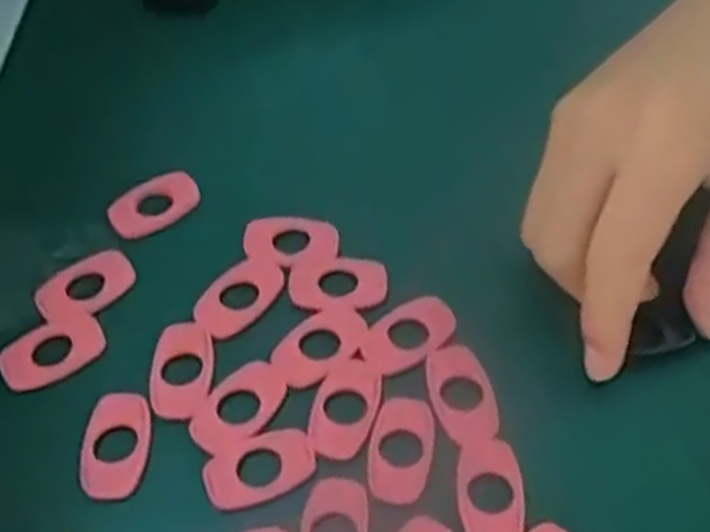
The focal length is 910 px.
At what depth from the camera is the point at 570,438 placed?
289 mm

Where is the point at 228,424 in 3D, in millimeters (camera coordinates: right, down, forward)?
(-39, 48, 277)

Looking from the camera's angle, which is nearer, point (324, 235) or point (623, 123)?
point (623, 123)

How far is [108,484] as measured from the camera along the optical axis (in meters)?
0.267

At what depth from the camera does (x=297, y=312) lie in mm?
303

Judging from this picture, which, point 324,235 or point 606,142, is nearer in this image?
point 606,142

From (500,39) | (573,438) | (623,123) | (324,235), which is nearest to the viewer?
(623,123)

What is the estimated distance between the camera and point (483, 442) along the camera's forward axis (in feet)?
0.889

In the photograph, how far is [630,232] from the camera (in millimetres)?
263

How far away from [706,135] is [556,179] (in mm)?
47

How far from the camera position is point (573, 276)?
10.93 inches

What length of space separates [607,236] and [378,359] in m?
0.081

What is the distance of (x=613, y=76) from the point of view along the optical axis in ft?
0.929

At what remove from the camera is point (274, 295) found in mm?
306

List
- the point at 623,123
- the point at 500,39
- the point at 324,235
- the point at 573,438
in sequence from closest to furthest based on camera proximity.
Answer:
the point at 623,123 < the point at 573,438 < the point at 324,235 < the point at 500,39

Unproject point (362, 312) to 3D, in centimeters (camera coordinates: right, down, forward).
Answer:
(0.3, 1.5, 30.1)

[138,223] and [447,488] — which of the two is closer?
[447,488]

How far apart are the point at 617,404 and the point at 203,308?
13.9cm

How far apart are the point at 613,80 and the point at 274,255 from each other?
4.93 inches

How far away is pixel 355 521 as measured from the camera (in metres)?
0.258

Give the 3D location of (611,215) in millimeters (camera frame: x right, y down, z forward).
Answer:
(76, -15, 266)

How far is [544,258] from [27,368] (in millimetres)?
167

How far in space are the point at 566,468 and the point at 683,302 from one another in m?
0.065
